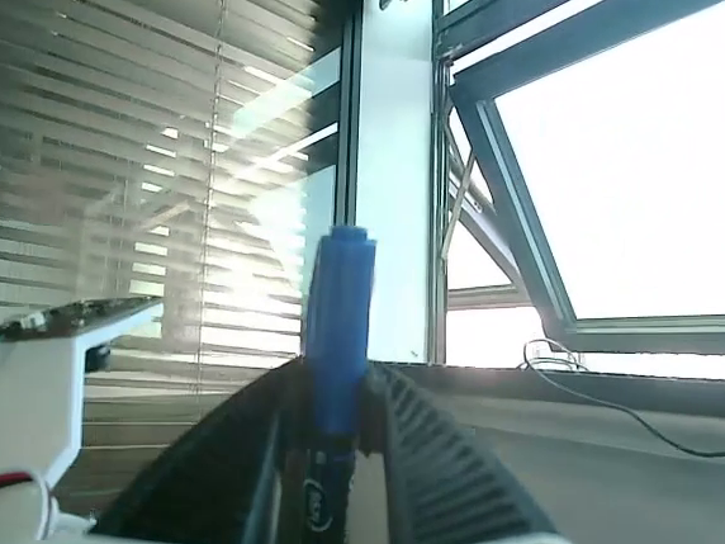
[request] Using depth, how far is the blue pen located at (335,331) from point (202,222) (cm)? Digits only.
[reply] 58.9
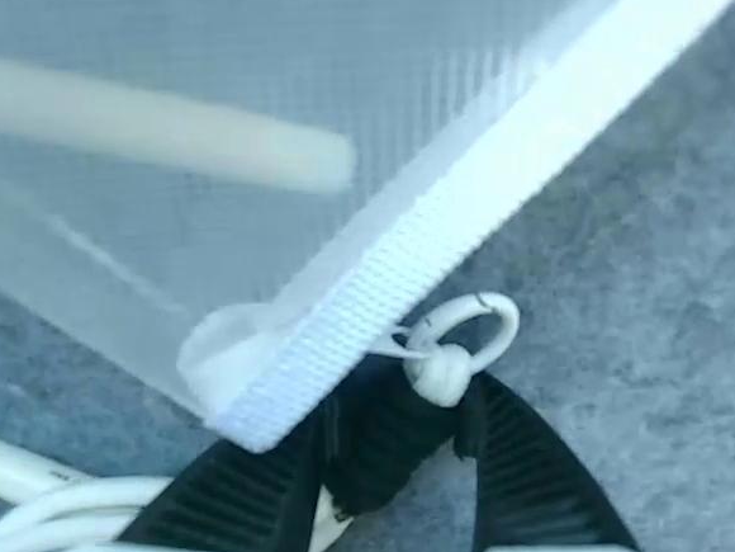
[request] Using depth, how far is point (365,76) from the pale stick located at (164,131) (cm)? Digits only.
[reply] 3.8
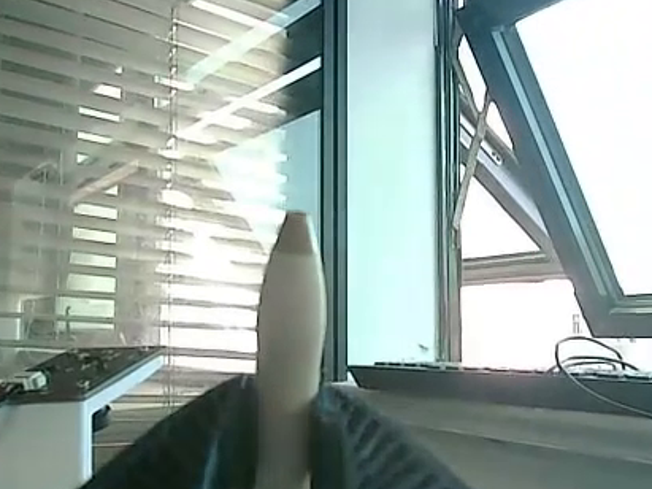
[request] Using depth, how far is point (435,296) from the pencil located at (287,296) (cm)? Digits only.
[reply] 74.7
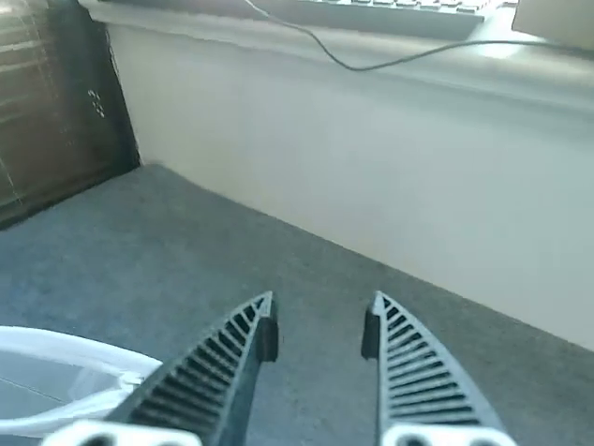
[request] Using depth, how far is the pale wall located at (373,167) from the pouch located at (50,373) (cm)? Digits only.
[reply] 34.5
